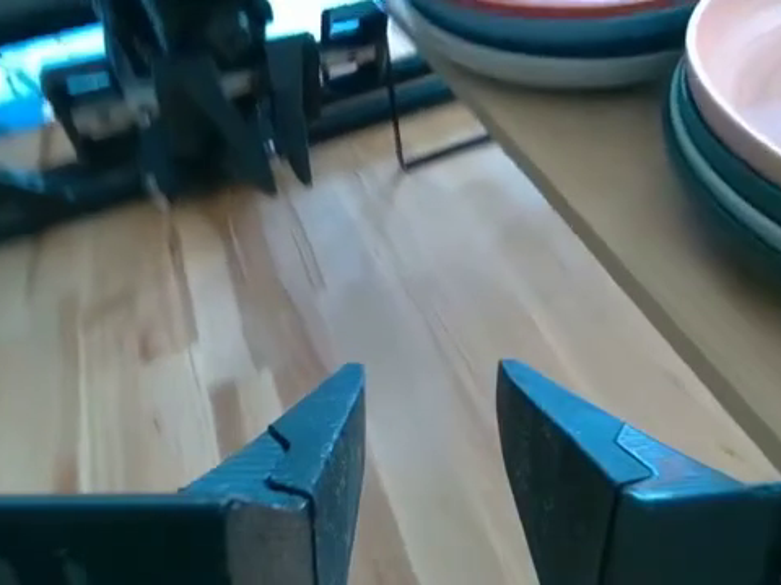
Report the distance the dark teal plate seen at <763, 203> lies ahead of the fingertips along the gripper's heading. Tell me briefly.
5.8 centimeters ahead.

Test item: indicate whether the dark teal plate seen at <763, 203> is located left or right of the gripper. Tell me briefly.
Should be right.

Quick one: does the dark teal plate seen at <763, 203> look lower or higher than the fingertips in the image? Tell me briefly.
The dark teal plate seen at <763, 203> is higher in the image.

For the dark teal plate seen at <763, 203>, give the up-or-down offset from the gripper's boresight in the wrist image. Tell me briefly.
About 2.6 centimeters up.

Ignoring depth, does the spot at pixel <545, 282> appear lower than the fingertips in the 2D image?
No.

